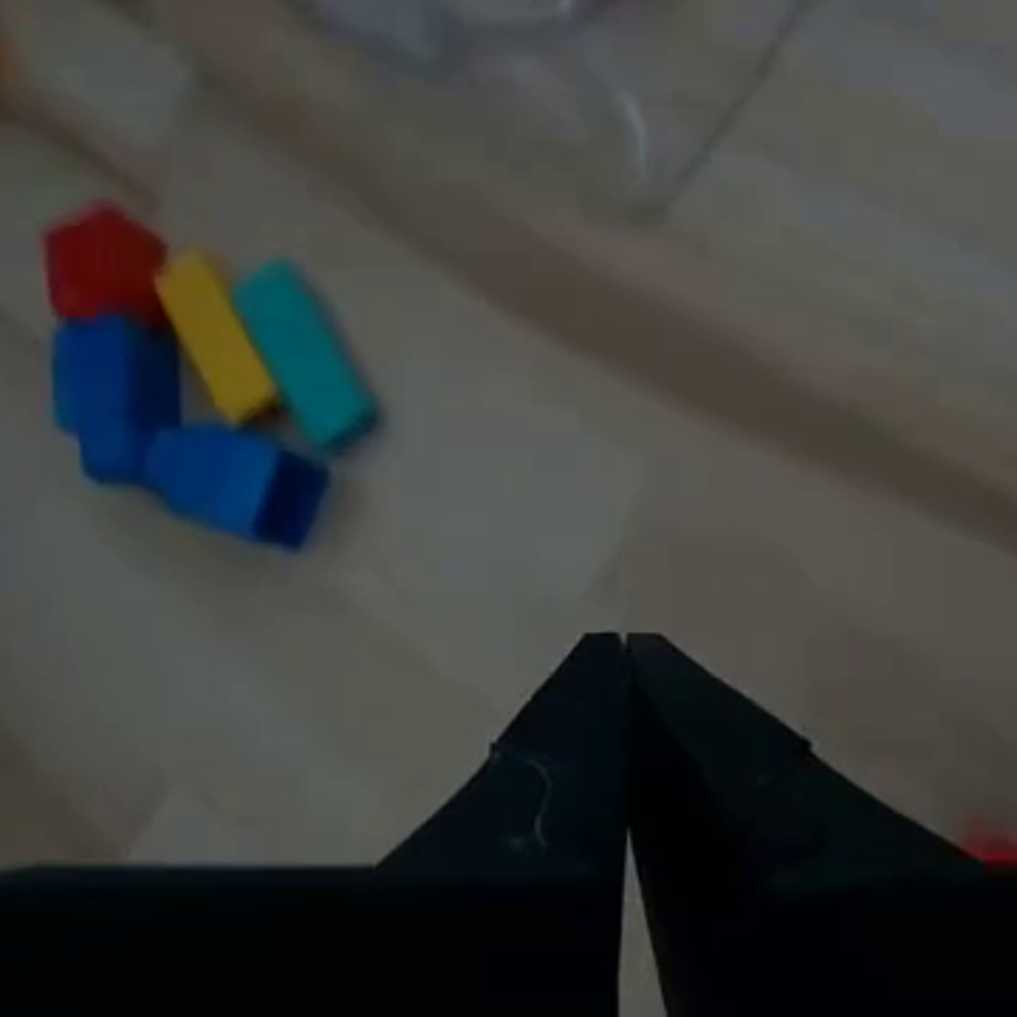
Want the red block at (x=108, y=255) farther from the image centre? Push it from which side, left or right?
Right
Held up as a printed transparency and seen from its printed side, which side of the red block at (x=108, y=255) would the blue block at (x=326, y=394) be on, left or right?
Right
